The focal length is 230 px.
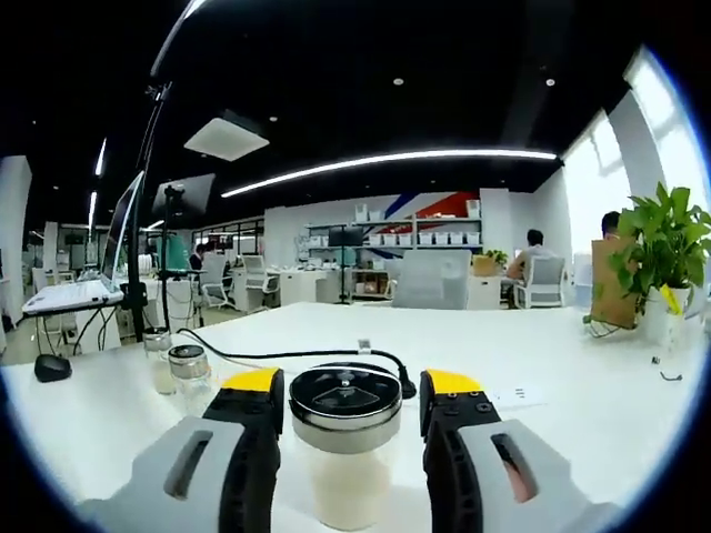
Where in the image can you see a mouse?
(53, 365)

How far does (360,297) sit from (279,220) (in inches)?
100.78

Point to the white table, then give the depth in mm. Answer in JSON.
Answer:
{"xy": [533, 365], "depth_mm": 284}

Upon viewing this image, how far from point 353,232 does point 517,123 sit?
3088 mm

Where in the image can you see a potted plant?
[667, 244]

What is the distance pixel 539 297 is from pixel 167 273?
10.296 feet

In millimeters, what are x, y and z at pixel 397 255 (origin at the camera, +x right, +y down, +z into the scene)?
(926, -214, 4938)

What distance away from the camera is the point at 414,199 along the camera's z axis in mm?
5001

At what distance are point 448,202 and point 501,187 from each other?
1.383 meters

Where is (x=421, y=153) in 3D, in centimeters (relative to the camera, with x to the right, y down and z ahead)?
(101.0, -167.0, 310.3)

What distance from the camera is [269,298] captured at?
3.642m

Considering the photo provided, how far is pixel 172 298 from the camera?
148.9 centimetres

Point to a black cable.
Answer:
(299, 354)

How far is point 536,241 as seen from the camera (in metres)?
1.958

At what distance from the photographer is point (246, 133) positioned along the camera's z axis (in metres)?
2.334

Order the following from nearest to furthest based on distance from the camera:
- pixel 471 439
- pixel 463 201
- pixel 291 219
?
pixel 471 439
pixel 463 201
pixel 291 219

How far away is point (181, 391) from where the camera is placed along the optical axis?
16.7 cm

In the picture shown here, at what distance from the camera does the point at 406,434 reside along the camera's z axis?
0.632 feet

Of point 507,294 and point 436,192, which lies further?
point 436,192

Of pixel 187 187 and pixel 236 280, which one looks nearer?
pixel 187 187

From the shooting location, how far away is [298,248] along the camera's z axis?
5197 millimetres

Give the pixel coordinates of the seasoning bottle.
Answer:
(344, 468)
